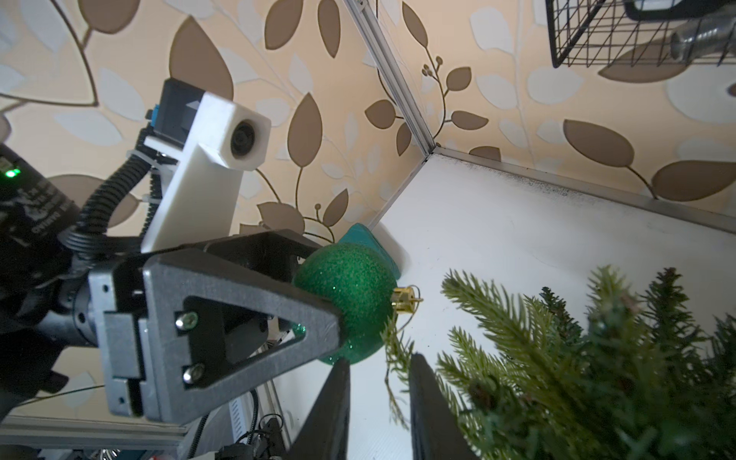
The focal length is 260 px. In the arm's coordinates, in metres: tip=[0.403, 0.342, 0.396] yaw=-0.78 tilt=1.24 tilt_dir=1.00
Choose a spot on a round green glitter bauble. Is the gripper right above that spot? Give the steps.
Round green glitter bauble: at (343, 273)
Spot straight below the gripper: (525, 444)
Gap right in the picture ≈ -0.010 m
Gap up in the picture ≈ 0.035 m
Picture right, in the arm's axes = (cos(yaw), sin(yaw)) = (cos(-0.78), sin(-0.78)) = (0.711, -0.703)
Picture up, in the arm's axes = (-sin(yaw), cos(yaw)) = (0.703, 0.711)
Move = gap right · picture right + gap up · picture up = -0.010 · (0.711, -0.703) + 0.035 · (0.703, 0.711) = (0.017, 0.032) m
Target = tip + move = (0.403, 0.342) + (0.017, 0.032) = (0.420, 0.374) m
Distance to move = √(0.017² + 0.032²) = 0.036 m
Lined up (within 0.02 m)? 0.036 ≥ 0.02, so no
